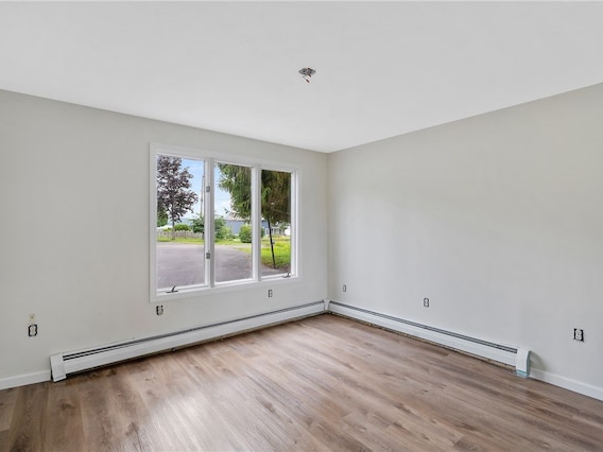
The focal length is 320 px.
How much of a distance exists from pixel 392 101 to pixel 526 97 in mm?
1213

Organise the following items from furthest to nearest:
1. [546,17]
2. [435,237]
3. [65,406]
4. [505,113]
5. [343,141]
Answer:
[343,141]
[435,237]
[505,113]
[65,406]
[546,17]

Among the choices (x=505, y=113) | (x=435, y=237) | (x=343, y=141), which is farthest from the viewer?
(x=343, y=141)

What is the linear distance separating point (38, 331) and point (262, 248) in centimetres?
254

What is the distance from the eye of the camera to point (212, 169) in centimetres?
408

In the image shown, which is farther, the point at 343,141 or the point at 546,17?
the point at 343,141

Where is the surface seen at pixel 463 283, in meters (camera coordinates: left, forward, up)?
(-1.83, 3.50, -0.65)

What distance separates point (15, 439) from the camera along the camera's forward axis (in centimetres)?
215

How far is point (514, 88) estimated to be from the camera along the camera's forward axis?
2661mm

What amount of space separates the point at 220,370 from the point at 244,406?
719 millimetres

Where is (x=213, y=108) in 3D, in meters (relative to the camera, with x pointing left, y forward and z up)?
(0.88, 3.22, 1.18)

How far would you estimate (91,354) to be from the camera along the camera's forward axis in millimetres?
3147

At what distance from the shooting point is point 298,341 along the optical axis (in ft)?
12.8

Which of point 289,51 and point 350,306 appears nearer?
point 289,51

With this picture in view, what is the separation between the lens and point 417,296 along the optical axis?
3.96 meters

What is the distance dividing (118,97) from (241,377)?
2.82 m

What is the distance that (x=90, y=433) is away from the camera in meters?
2.21

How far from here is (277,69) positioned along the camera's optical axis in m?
2.39

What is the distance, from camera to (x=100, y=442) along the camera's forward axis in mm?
2106

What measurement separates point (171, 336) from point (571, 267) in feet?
13.4

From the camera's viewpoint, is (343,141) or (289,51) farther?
(343,141)

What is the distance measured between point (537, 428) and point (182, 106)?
398cm

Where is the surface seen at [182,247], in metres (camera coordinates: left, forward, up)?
(1.43, 3.87, -0.26)
